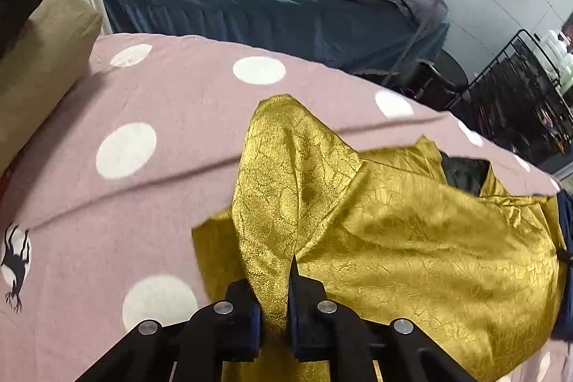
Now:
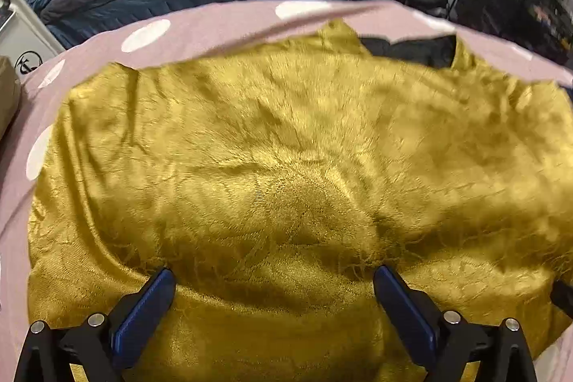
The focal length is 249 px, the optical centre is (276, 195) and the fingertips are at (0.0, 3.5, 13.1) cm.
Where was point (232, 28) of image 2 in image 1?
[348, 108]
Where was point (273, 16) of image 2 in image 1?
[376, 107]
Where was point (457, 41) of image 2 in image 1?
[489, 167]
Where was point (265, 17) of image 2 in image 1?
[370, 106]
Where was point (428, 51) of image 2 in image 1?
[467, 169]
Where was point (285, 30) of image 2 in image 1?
[387, 127]
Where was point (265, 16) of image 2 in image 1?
[370, 104]
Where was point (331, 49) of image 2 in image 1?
[428, 168]
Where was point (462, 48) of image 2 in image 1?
[491, 173]
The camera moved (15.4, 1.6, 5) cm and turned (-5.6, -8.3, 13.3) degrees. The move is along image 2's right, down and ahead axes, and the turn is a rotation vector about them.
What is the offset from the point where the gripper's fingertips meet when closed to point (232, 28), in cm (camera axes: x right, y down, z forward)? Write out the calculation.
In image 1: (348, 108)
Lens distortion: too large to triangulate
Depth ≈ 22.8 cm
Right of the camera ≈ -4.9 cm
Down from the camera ≈ -18.4 cm
Offset = (right, down, depth) - fingertips = (-4.9, -18.4, 22.8) - (0.0, 3.5, 13.1) = (-4.9, -21.9, 9.7) cm
Would the fingertips close on that exact spot? no
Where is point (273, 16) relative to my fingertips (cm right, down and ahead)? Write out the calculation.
In image 1: (376, 107)
Lens distortion: too large to triangulate
Depth ≈ 23.3 cm
Right of the camera ≈ -0.4 cm
Down from the camera ≈ -20.6 cm
Offset = (right, down, depth) - fingertips = (-0.4, -20.6, 23.3) - (0.0, 3.5, 13.1) = (-0.4, -24.1, 10.2) cm
Would the fingertips close on that exact spot? no
